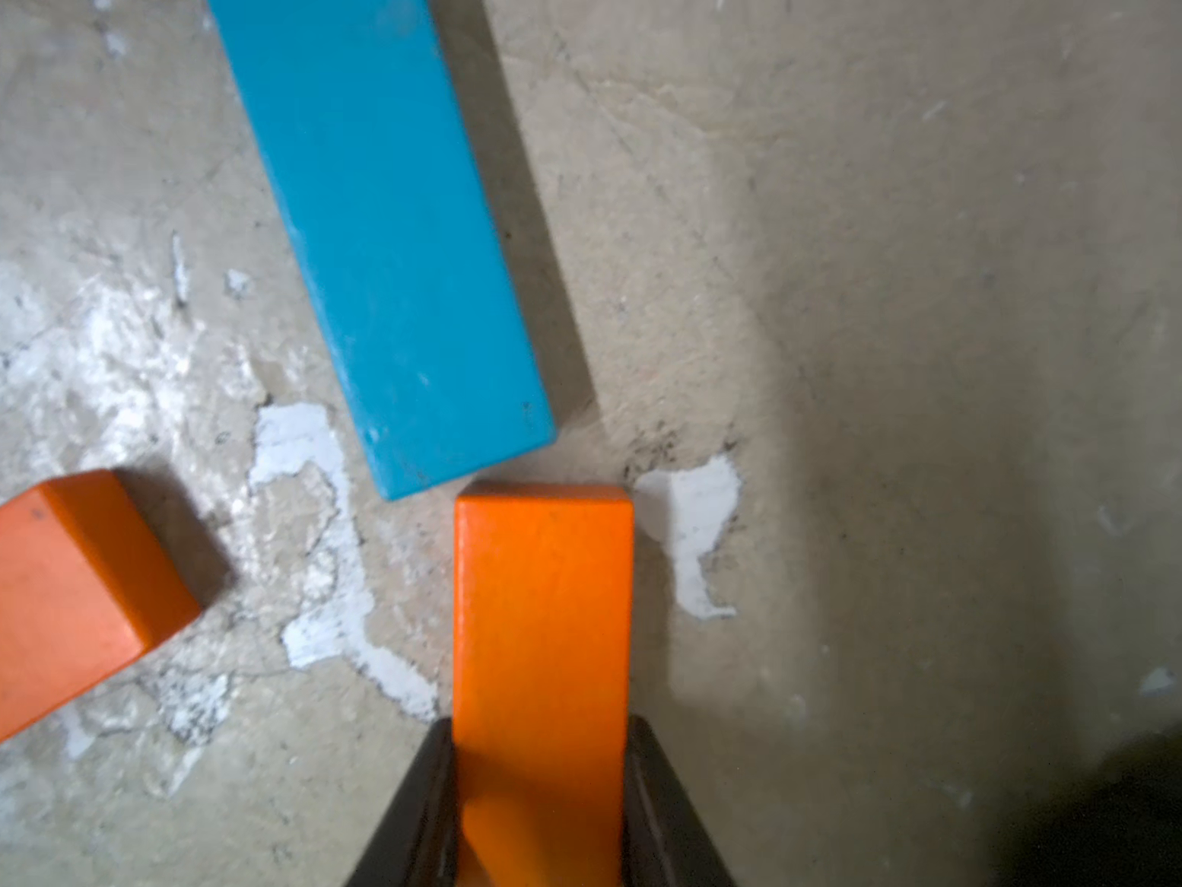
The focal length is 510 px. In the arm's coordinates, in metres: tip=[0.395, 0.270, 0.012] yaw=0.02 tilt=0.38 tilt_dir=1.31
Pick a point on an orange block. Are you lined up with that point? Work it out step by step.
Orange block: pixel (543, 616)
Where the gripper would land: (536, 746)
Offset right in the image ≈ 0.000 m
Offset up in the image ≈ 0.028 m
Image right, in the arm's axes = (cos(yaw), sin(yaw)) = (cos(0.02), sin(0.02)) = (1.000, 0.020)
Image up, in the arm's axes = (-sin(yaw), cos(yaw)) = (-0.020, 1.000)
Move = offset right * image right + offset up * image up = 0.000 * (1.000, 0.020) + 0.028 * (-0.020, 1.000) = (-0.001, 0.028) m
New position = tip + move = (0.395, 0.270) + (-0.001, 0.028) = (0.394, 0.298) m
Distance to move = sqrt((-0.001)^2 + 0.028^2) = 0.028 m
Lined up (within 0.02 m)? 0.028 >= 0.02, so no
